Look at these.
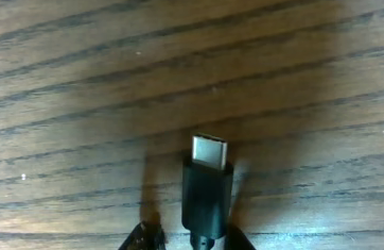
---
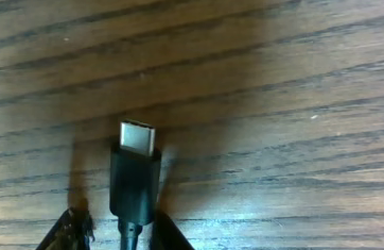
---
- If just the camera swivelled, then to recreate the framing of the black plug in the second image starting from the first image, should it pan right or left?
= right
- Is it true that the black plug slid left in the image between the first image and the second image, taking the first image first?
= yes
